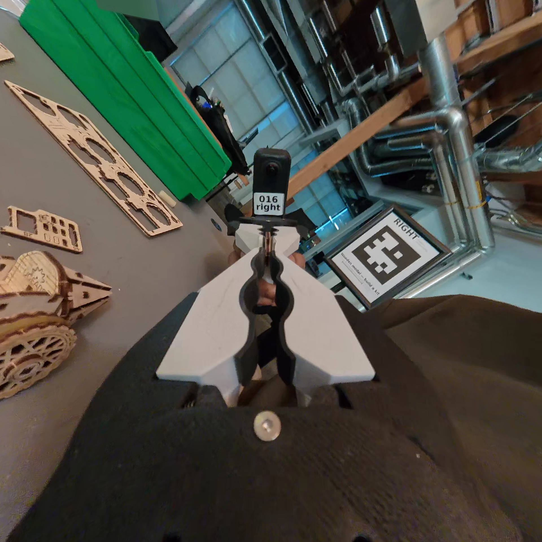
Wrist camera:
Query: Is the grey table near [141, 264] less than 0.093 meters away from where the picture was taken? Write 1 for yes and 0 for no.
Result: 0
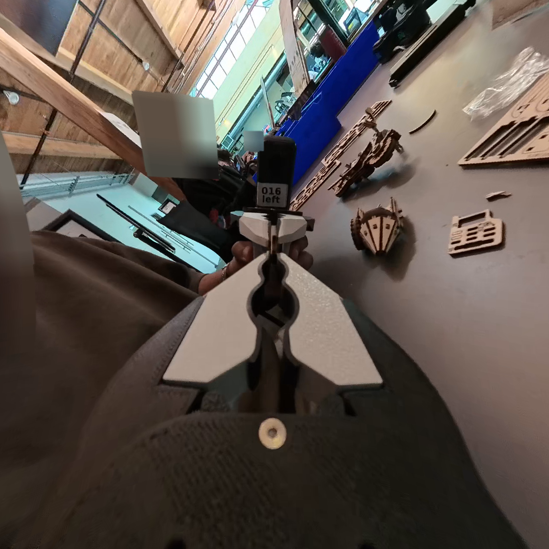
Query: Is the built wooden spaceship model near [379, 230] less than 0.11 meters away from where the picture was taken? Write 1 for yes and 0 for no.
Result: 0
